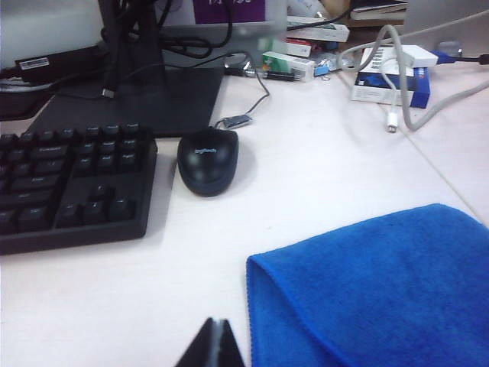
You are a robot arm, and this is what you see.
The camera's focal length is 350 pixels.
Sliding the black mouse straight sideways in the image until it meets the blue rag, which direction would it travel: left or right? right
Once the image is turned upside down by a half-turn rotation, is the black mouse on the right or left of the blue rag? right
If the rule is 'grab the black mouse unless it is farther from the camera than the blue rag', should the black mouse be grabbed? no
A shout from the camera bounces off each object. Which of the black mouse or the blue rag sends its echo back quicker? the blue rag
